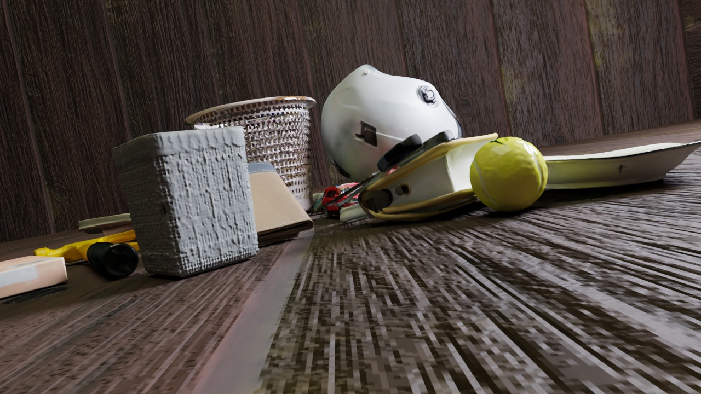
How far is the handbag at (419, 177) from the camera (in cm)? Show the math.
Edge pixels: (341, 221), (497, 134)
Physical span across the line of sight: about 19.9 cm
Span in the image = sqrt((497 - 341)^2 + (221 - 134)^2) = 179 px
Focal length: about 500 px
Depth = focal length * physical span / span in the image = 500 * 19.9 / 179 = 55.6 cm
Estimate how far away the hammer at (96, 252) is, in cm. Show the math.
Edge pixels: (34, 254), (135, 234)
Physical span across the line of sight: about 11.9 cm
Span in the image = sqrt((135 - 34)^2 + (254 - 234)^2) = 103 px
Depth = focal length * physical span / span in the image = 500 * 11.9 / 103 = 57.8 cm
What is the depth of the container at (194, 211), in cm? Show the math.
Edge pixels: (176, 131), (195, 274)
Physical span across the line of sight: about 12.6 cm
Span in the image = sqrt((195 - 176)^2 + (274 - 131)^2) = 144 px
Depth = focal length * physical span / span in the image = 500 * 12.6 / 144 = 43.8 cm
